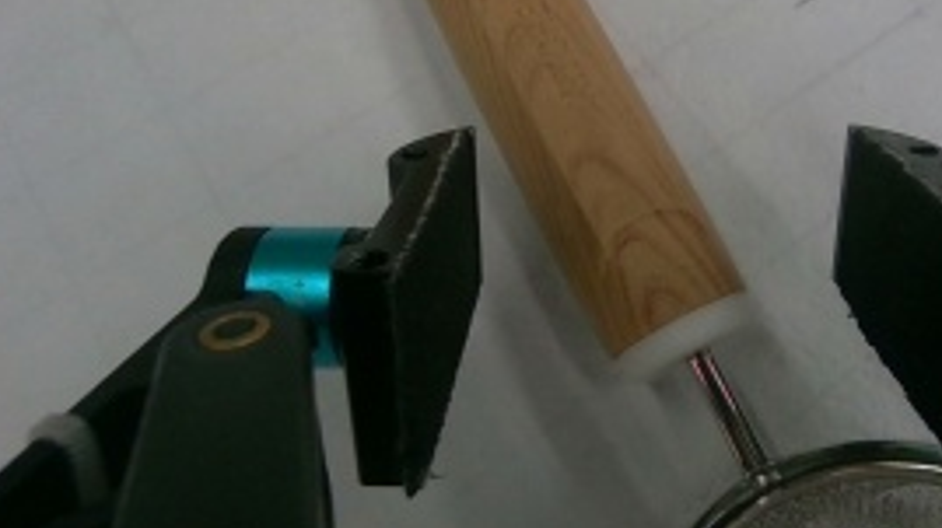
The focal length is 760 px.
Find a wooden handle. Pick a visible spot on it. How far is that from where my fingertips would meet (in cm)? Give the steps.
Where the fingertips would meet: at (640, 214), depth ~ 11.2 cm
Wooden handle: at (593, 166), depth ~ 10.1 cm
Forward = object depth - fingertip depth = 10.1 - 11.2 = -1.1 cm
Right of the fingertips ~ -0.7 cm
Down from the fingertips ~ -0.7 cm
Straight-line distance = sqrt(forward**2 + right**2 + down**2) = sqrt((-1.1)**2 + (-0.7)**2 + (-0.7)**2) = 1.5 cm
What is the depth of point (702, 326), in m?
0.10
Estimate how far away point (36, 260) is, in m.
0.12
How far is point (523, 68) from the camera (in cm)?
10.9
